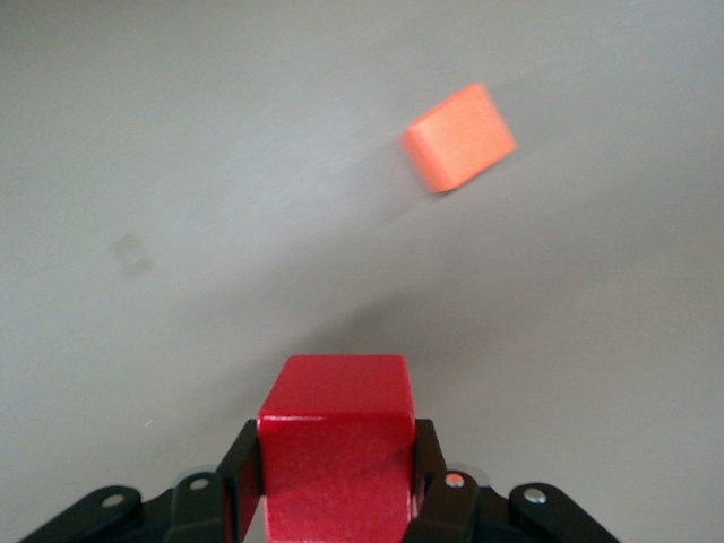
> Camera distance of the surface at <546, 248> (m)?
Approx. 0.344 metres
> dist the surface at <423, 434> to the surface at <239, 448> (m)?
Approx. 0.059 metres
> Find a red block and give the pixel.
<336, 447>
